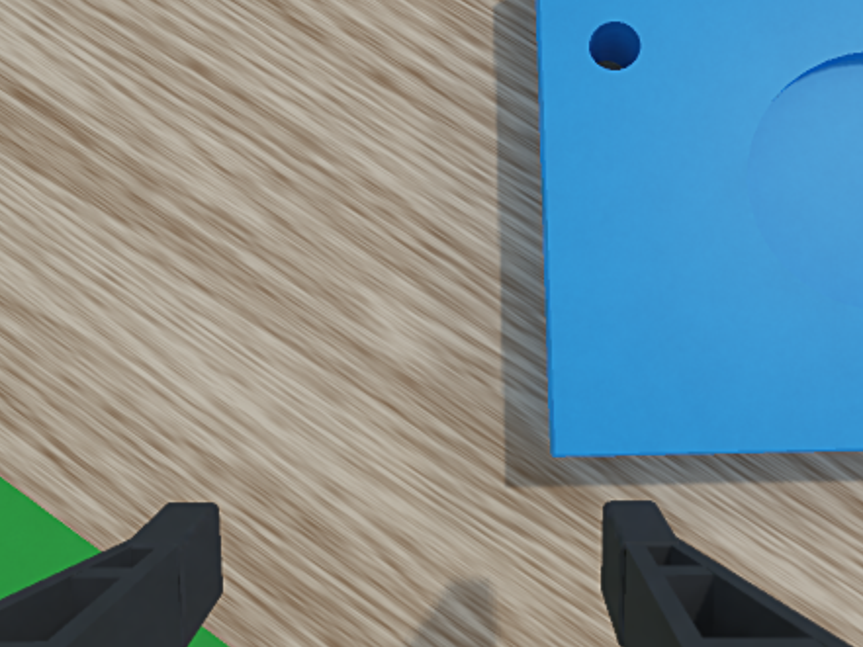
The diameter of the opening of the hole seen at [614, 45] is 1 cm.
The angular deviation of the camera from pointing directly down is 9 degrees.
